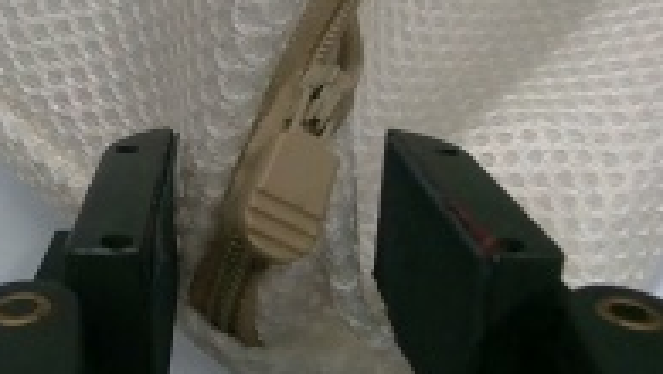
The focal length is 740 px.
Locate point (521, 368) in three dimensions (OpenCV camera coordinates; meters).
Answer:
(0.019, 0.018, 0.080)

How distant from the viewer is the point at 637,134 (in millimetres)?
142

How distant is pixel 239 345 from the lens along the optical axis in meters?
0.106

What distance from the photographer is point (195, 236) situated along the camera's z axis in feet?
0.332

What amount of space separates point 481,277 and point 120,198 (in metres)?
0.039

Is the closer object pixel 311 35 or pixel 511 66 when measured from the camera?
pixel 311 35

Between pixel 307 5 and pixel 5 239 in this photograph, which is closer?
pixel 307 5

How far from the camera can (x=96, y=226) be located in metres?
0.076

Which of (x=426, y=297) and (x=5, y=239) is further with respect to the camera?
(x=5, y=239)

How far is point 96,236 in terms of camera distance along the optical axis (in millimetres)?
74

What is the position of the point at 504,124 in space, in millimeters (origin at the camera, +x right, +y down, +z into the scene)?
(32, -12, 145)

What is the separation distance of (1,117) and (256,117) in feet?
0.176

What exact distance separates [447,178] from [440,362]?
2.1 centimetres

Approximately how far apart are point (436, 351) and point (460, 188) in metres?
0.019

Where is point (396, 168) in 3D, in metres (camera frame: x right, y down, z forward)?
(0.008, -0.002, 0.098)

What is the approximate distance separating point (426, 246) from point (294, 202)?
1.7cm

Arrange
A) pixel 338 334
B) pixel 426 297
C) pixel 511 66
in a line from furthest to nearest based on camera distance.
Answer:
pixel 511 66 → pixel 338 334 → pixel 426 297

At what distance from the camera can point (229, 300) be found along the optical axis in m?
0.100

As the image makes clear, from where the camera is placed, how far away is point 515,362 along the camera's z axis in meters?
0.079

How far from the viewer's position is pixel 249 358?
0.353ft

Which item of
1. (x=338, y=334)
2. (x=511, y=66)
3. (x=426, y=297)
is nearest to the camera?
(x=426, y=297)

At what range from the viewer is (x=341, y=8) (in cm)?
10.0
